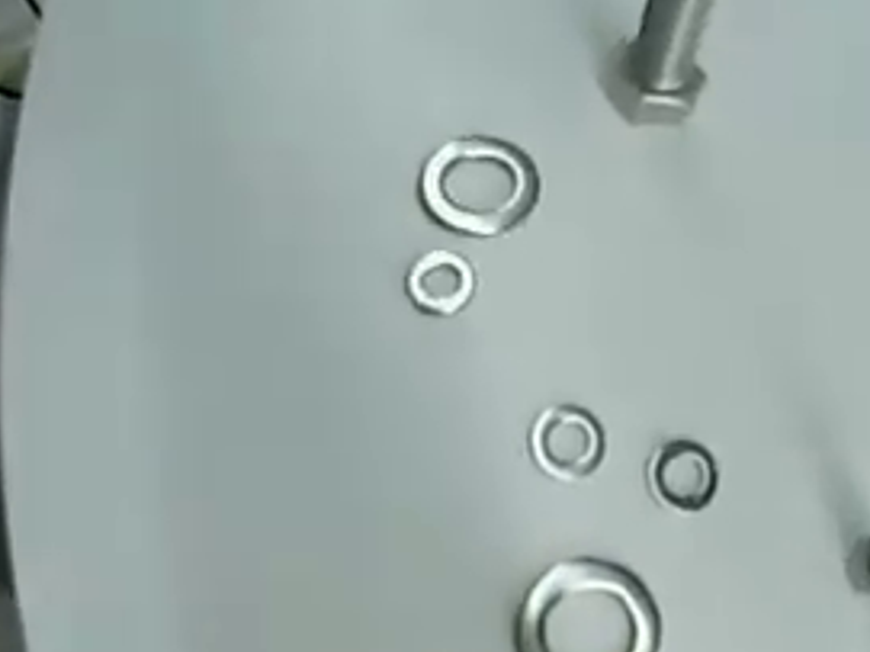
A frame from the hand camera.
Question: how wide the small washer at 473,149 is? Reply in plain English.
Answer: In reality, the small washer at 473,149 is 34 mm wide.

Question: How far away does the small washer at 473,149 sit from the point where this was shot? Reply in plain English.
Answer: The small washer at 473,149 is at a depth of 194 mm.

